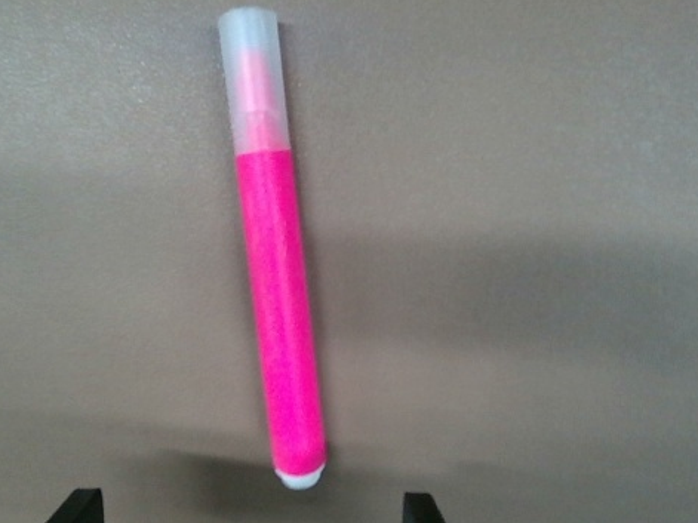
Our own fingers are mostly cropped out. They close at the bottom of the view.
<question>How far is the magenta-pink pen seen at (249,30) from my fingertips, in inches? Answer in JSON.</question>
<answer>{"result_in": 5.1}</answer>
